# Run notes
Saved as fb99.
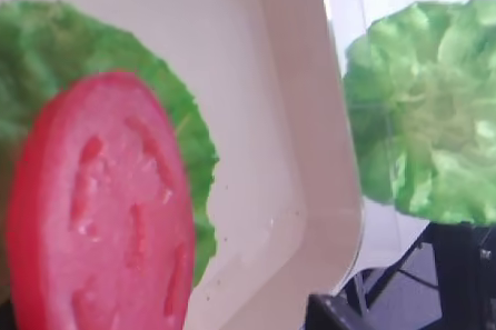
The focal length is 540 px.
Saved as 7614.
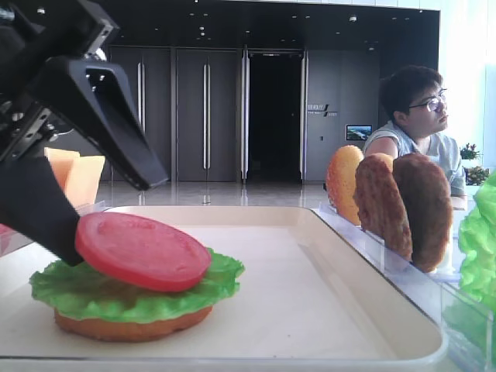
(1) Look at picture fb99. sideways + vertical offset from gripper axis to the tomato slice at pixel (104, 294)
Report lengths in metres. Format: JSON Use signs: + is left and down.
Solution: {"left_m": 0.013, "down_m": -0.016}
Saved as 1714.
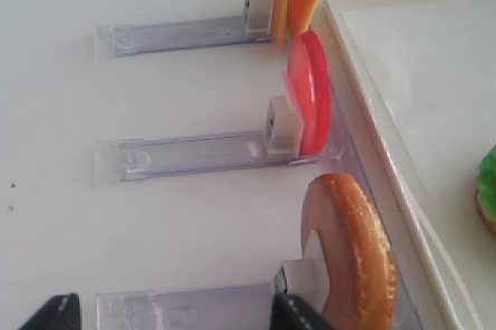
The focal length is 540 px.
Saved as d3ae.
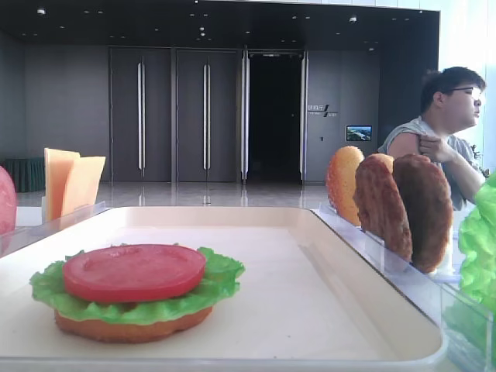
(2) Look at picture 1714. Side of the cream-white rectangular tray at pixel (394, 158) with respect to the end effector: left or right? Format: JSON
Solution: {"value": "right"}
